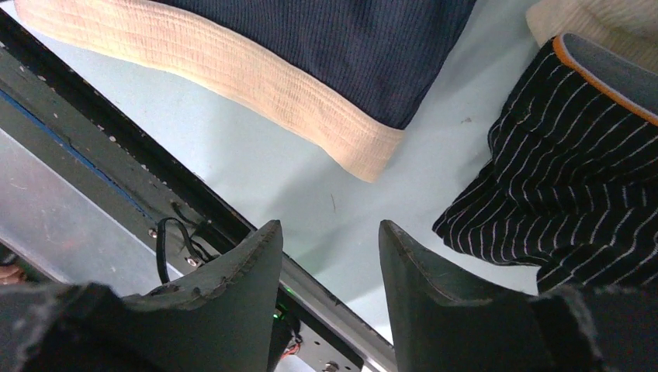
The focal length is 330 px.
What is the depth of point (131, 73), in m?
0.21
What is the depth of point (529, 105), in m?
0.11
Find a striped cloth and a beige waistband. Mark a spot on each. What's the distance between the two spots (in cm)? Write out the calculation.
Striped cloth: pixel (554, 211), depth ~ 12.1 cm
Beige waistband: pixel (140, 31), depth ~ 16.8 cm
Offset in the image plane ~ 19.9 cm
Depth offset = 16.8 - 12.1 = 4.7 cm
Straight-line distance = sqrt(offset in the image plane**2 + depth offset**2) = sqrt(19.9**2 + 4.7**2) = 20.4 cm
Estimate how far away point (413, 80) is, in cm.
14.1
